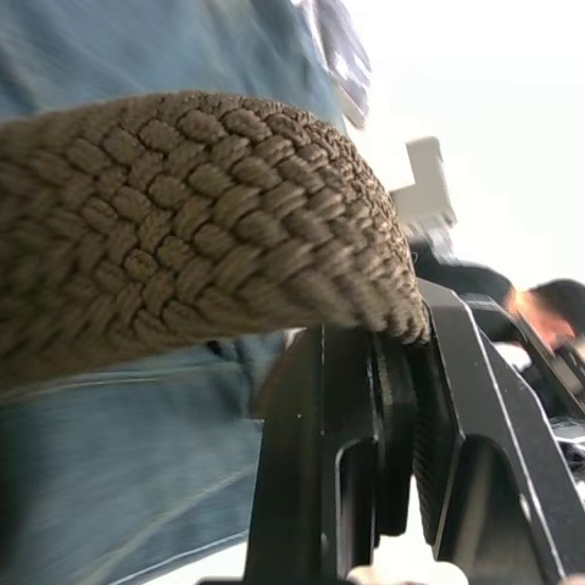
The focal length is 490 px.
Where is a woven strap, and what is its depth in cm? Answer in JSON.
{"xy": [151, 224], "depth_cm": 6.0}
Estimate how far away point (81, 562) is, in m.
0.131
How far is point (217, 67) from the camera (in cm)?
28.1
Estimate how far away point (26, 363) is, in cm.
6.7
